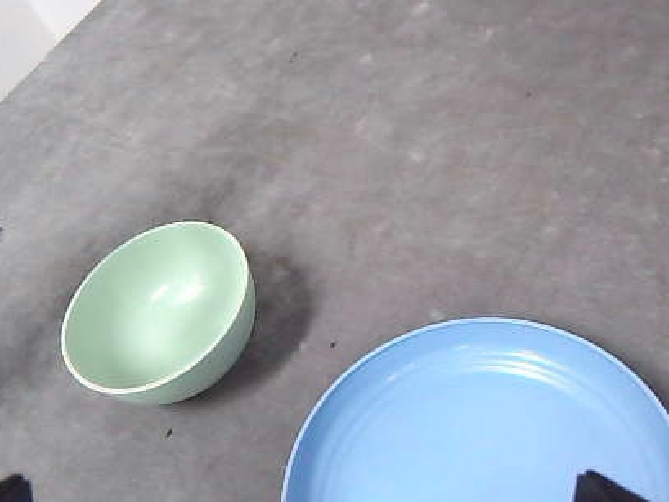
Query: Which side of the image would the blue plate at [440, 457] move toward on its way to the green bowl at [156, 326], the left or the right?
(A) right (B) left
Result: B
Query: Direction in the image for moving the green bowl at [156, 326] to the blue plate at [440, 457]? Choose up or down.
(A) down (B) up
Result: A
